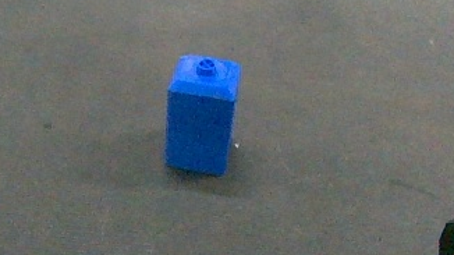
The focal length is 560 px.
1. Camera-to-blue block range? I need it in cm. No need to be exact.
38 cm.
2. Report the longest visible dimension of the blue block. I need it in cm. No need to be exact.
8 cm.
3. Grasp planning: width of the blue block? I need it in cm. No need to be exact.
5 cm.
